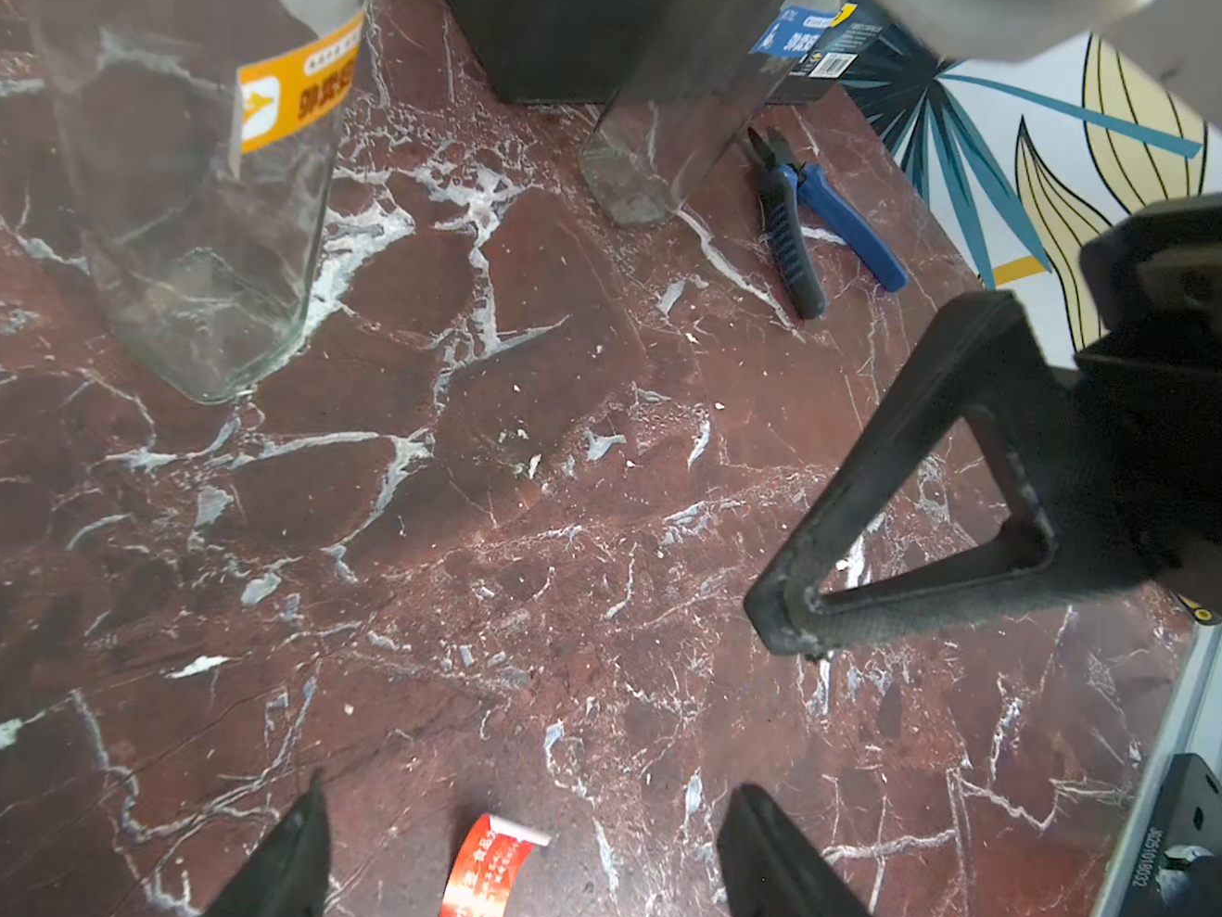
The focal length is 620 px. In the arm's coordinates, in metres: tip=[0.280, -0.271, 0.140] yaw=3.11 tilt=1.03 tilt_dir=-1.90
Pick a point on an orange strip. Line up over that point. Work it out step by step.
Orange strip: pixel (295, 95)
Going straight down, the gripper lands at: (353, 814)
Gap right in the picture ~ -0.056 m
Gap up in the picture ~ 0.131 m
Picture right, in the arm's axes = (cos(yaw), sin(yaw)) = (cos(3.11), sin(3.11)) = (-1.000, 0.032)
Picture up, in the arm's axes = (-sin(yaw), cos(yaw)) = (-0.032, -1.000)
Move = gap right * picture right + gap up * picture up = -0.056 * (-1.000, 0.032) + 0.131 * (-0.032, -1.000) = (0.052, -0.133) m
Goal = tip + move = (0.280, -0.271) + (0.052, -0.133) = (0.332, -0.404) m
Length of the move = sqrt(0.052**2 + (-0.133)**2) = 0.143 m
Lined up before the move (within 0.02 m)? 0.143 >= 0.02, so no
